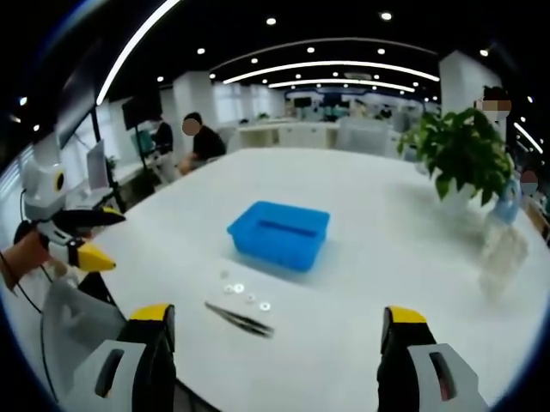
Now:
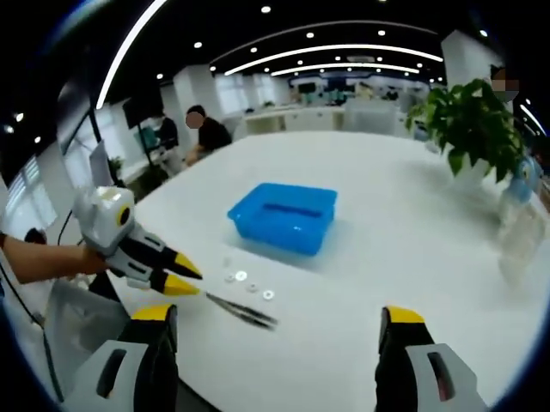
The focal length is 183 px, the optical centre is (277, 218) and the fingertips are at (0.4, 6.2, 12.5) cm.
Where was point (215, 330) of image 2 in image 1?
[214, 336]
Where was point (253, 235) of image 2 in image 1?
[250, 251]
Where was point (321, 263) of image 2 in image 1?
[314, 278]
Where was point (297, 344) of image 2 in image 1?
[292, 350]
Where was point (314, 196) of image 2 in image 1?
[309, 216]
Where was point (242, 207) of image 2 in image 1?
[240, 223]
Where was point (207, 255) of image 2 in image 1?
[205, 267]
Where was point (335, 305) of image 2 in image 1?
[326, 316]
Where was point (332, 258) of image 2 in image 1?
[324, 274]
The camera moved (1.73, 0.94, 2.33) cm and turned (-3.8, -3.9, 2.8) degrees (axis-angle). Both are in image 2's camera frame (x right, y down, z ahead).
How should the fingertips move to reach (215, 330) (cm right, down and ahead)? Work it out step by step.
Match in image 1: (214, 336)
Lens distortion: significant, but it mostly cancels in the depth
With the camera's turn undone = (214, 336) rotated by (3.8, 3.9, -2.8) degrees = (235, 320)
Parallax in x = 235 − 215 = 20 px
Pixels from centre = 235 − 277 = -42 px
Depth = (focal length × move right − pixels from centre × move ahead) / parallax = (183 × 1.73 − (-42) × 2.33) / 20 = (316.59 − (-97.86)) / 20 = 414.45 / 20 = 20.7 cm
Right of the camera ≈ -8.7 cm
Down from the camera ≈ 15.3 cm
Offset = (right, down, depth) − fingertips = (-8.7, 15.3, 20.7) − (0.4, 6.2, 12.5) = (-9.1, 9.1, 8.2) cm
Would closing now pinch that exact spot? no
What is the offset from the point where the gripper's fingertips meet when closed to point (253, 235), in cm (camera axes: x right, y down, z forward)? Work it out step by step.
Match in image 1: (250, 251)
Lens distortion: small
With the camera's turn undone = (250, 251) rotated by (3.8, 3.9, -2.8) degrees = (264, 239)
Parallax in x = 264 − 253 = 11 px
Pixels from centre = 264 − 277 = -13 px
Depth = (focal length × move right − pixels from centre × move ahead) / parallax = (183 × 1.73 − (-13) × 2.33) / 11 = (316.59 − (-30.29)) / 11 = 346.88 / 11 = 31.5 cm
Right of the camera = (x − centre x) × depth / focal length = (253 − 277) × 31.5 / 183 = -4.1 cm
Down from the camera = (y − centre y) × depth / focal length = (235 − 218) × 31.5 / 183 = 2.9 cm
Offset = (right, down, depth) − fingertips = (-4.1, 2.9, 31.5) − (0.4, 6.2, 12.5) = (-4.5, -3.3, 19.0) cm
Would closing now pinch that exact spot? no
